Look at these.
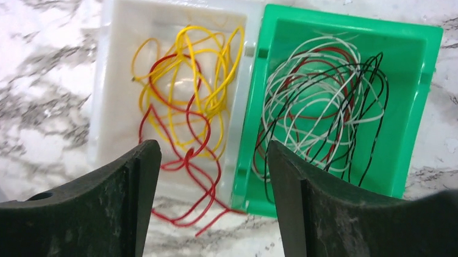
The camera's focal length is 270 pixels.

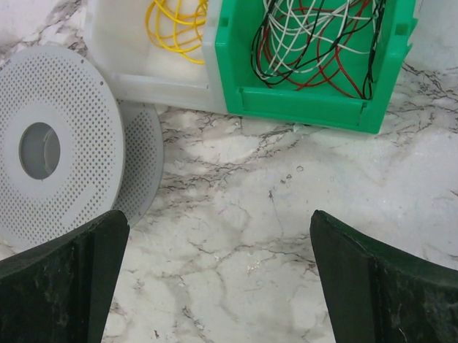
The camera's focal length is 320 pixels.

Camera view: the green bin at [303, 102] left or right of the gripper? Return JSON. {"answer": "right"}
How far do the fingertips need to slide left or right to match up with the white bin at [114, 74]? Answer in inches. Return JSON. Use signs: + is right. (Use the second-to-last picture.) {"right_in": -3.2}
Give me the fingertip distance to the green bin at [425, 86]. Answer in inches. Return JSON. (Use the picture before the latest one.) {"answer_in": 5.9}
